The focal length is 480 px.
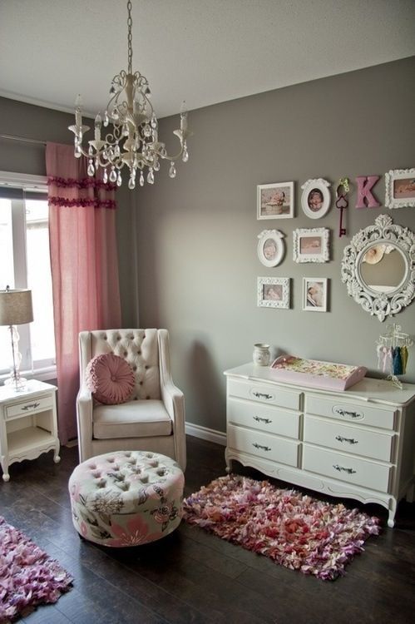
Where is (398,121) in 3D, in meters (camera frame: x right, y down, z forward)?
(1.15, -1.15, 2.89)

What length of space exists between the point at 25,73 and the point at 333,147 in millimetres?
2044

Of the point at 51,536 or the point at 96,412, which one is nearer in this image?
the point at 51,536

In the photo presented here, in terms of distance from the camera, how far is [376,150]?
9.83 feet

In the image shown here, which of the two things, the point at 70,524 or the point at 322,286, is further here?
the point at 322,286

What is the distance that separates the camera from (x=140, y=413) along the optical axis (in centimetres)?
329

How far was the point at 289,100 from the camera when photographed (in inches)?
131

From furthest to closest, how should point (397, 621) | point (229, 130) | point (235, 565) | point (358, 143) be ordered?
point (229, 130), point (358, 143), point (235, 565), point (397, 621)

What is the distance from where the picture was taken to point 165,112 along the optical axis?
13.0 ft

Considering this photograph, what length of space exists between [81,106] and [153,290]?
2.46 meters

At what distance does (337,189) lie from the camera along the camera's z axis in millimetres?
3184

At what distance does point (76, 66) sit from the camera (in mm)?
2926

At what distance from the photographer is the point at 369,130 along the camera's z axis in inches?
118

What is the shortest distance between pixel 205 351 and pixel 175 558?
1.83 m

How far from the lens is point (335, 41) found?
8.52 feet

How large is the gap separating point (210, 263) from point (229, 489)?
1.75 meters

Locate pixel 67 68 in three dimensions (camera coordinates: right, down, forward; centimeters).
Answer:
(-86, -150, 296)

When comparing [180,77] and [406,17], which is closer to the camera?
[406,17]

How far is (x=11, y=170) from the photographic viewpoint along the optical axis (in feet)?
11.6

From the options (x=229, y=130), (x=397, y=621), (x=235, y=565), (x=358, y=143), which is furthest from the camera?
(x=229, y=130)

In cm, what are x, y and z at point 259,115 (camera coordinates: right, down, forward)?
(38, -144, 350)

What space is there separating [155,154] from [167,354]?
194 centimetres

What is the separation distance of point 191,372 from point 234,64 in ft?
7.83
